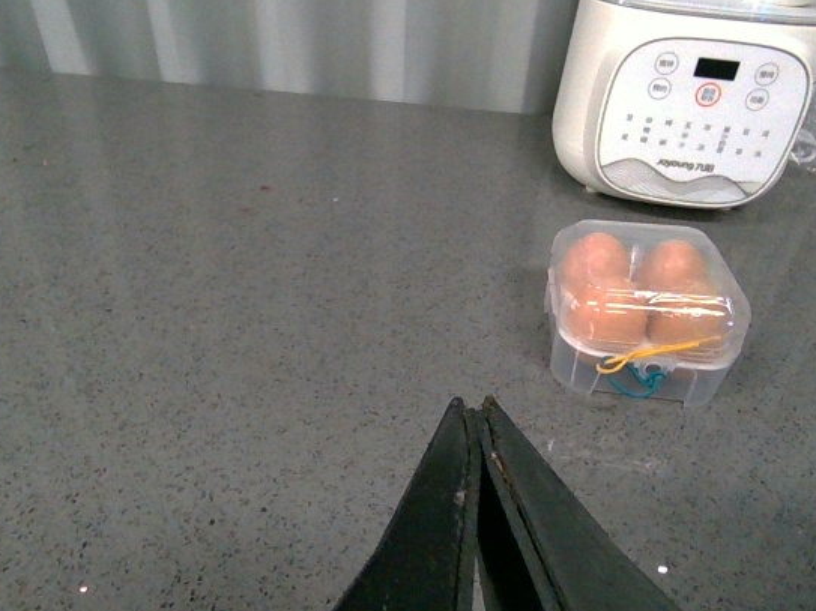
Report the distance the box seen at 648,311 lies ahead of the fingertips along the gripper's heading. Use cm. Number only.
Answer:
18.9
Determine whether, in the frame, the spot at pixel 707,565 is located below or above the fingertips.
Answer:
below
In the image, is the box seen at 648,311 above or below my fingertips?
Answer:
above
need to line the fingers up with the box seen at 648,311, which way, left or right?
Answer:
right
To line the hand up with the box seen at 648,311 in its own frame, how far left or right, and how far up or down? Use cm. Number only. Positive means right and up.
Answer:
[11.6, -9.5]
